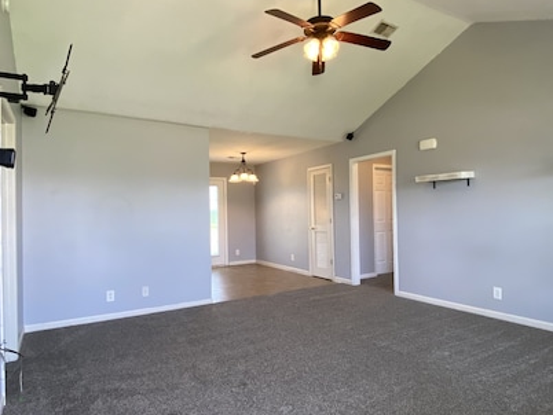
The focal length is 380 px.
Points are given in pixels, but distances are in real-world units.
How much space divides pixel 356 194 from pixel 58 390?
499 centimetres

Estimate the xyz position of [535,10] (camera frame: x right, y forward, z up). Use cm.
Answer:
(249, 363, 190)

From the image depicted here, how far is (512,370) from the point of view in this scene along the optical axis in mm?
2973

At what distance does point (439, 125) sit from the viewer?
494cm

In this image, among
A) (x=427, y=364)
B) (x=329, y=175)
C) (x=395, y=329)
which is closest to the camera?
(x=427, y=364)

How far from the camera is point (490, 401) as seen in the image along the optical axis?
2499 millimetres

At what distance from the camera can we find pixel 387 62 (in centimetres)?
478

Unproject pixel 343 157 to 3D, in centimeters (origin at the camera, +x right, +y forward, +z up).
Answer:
(117, 659, 88)

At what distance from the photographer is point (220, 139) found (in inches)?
249

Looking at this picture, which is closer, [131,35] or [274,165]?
[131,35]

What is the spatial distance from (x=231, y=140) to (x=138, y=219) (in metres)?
2.37

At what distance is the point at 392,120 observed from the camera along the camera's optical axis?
561 centimetres

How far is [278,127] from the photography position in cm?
573

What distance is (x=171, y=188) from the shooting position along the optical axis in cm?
493

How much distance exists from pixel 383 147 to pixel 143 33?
371 cm

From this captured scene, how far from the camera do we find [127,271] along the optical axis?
463cm

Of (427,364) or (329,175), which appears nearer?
(427,364)

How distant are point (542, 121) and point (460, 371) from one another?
8.98 ft

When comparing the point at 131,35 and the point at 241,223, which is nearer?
the point at 131,35

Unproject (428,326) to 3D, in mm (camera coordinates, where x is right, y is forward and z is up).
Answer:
(1655, 4099, -1295)

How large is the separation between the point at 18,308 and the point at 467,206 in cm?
507

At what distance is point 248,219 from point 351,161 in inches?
148

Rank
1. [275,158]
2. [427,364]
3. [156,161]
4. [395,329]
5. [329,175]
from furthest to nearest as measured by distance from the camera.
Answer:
[275,158] → [329,175] → [156,161] → [395,329] → [427,364]
